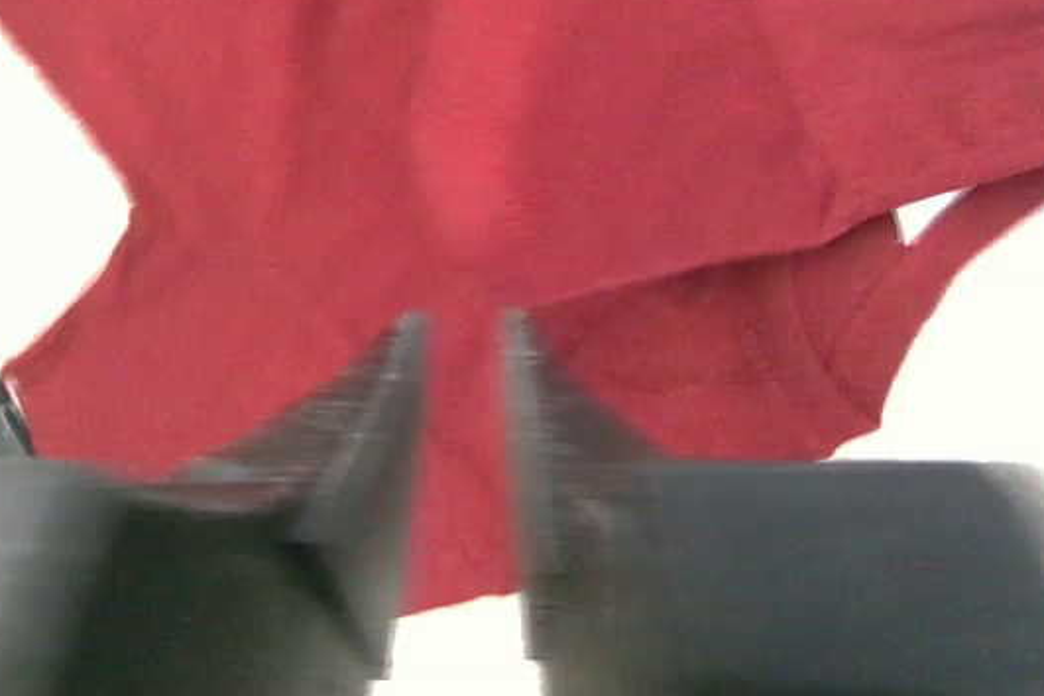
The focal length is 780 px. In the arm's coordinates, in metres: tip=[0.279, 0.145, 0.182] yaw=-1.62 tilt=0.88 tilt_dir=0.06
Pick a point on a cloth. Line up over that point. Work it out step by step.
Cloth: pixel (602, 48)
Where the gripper would land: (534, 281)
Gap right in the image ≈ 0.027 m
Gap up in the image ≈ 0.093 m
Image right, in the arm's axes = (cos(yaw), sin(yaw)) = (cos(-1.62), sin(-1.62)) = (-0.049, -0.999)
Image up, in the arm's axes = (-sin(yaw), cos(yaw)) = (0.999, -0.049)
Move = gap right · image right + gap up · image up = 0.027 · (-0.049, -0.999) + 0.093 · (0.999, -0.049) = (0.092, -0.032) m
New position = tip + move = (0.279, 0.145) + (0.092, -0.032) = (0.371, 0.113) m
Length of the move = √(0.092² + (-0.032)²) = 0.097 m
Lined up before the move (within 0.02 m)? 0.097 ≥ 0.02, so no
